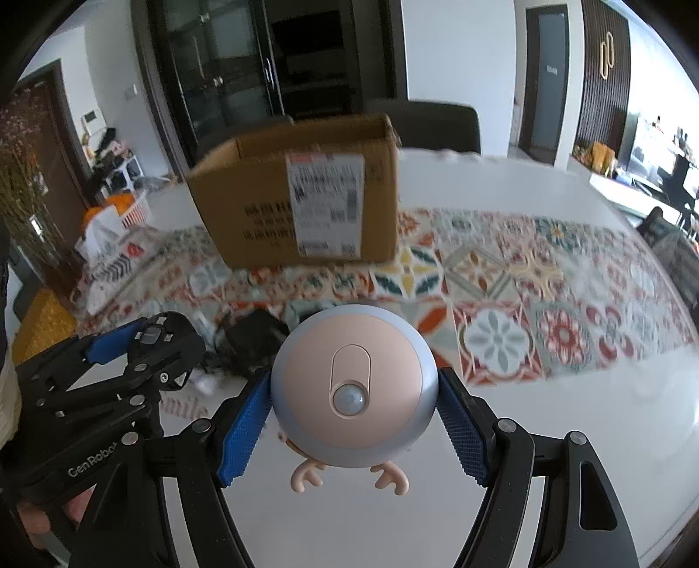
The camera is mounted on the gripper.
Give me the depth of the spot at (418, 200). Approximately 42.4 cm.
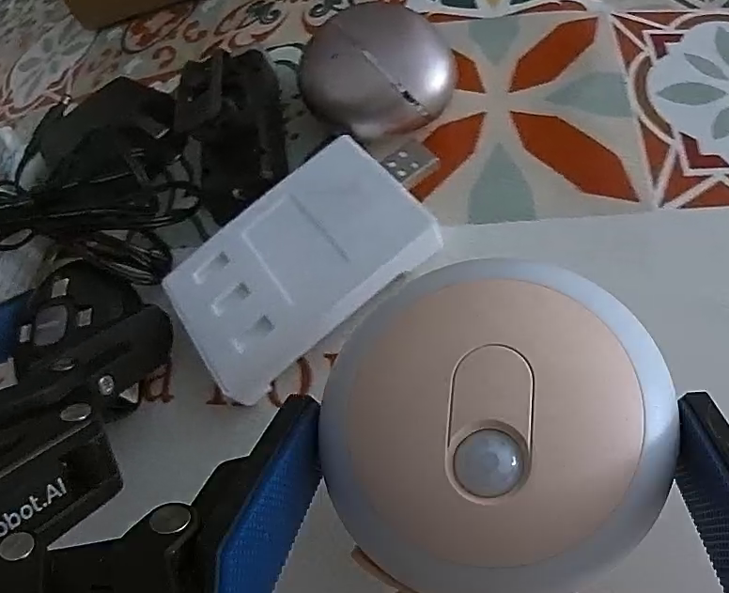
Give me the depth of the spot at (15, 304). Approximately 18.2 cm.
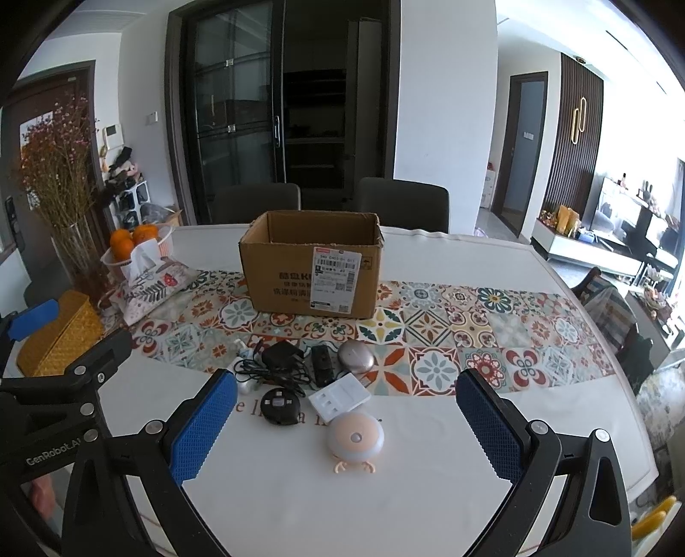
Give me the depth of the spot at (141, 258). Approximately 46.1 cm.
